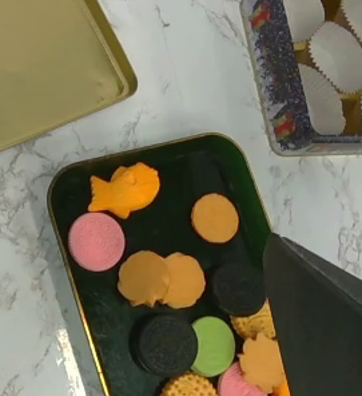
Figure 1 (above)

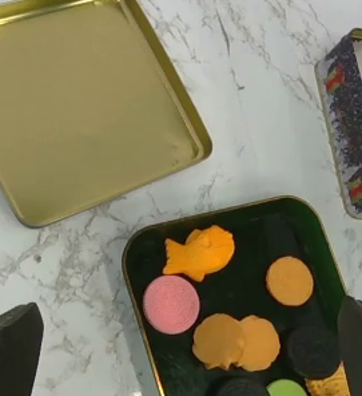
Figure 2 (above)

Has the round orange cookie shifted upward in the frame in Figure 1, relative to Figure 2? Yes.
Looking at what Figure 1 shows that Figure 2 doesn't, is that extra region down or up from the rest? Down.
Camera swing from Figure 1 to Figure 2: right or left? Left.
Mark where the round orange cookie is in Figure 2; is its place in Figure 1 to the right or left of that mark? Left.
